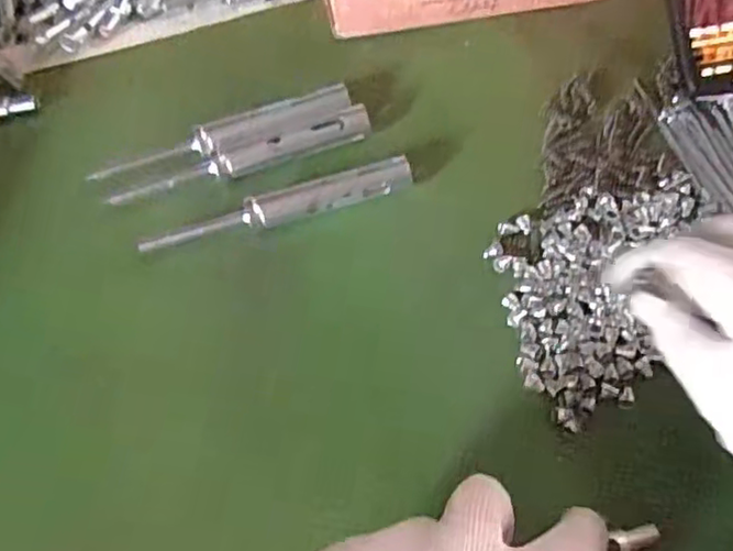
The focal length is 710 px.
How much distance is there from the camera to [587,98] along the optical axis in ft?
1.290

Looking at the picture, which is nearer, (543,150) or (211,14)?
(543,150)

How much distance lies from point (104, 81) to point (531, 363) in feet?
0.996

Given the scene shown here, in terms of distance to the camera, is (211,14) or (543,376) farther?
(211,14)

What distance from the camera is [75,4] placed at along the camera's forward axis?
0.456m

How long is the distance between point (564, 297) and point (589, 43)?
0.169 meters

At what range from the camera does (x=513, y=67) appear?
41.3 cm

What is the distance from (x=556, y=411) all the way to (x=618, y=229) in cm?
10.3

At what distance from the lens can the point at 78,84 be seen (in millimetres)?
446

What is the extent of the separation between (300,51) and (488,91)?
12.0 cm

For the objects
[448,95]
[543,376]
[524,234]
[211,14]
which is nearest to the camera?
[543,376]

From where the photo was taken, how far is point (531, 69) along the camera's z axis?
1.345 feet

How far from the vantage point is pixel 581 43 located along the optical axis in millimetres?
413

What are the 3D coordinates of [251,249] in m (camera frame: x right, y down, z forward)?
(-0.060, -0.014, 0.387)

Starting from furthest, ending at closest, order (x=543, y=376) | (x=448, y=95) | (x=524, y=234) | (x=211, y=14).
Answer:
(x=211, y=14)
(x=448, y=95)
(x=524, y=234)
(x=543, y=376)

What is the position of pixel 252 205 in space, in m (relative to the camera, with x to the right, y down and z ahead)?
(-0.057, -0.036, 0.373)

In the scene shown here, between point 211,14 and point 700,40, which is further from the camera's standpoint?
point 211,14

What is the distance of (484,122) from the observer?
398 millimetres

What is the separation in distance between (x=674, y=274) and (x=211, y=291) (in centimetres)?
23.4

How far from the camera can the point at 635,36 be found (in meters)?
0.411

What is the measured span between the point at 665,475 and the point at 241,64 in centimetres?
33.2

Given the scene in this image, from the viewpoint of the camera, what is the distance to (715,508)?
291 millimetres

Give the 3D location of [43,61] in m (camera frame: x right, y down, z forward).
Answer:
(-0.193, -0.130, 0.452)
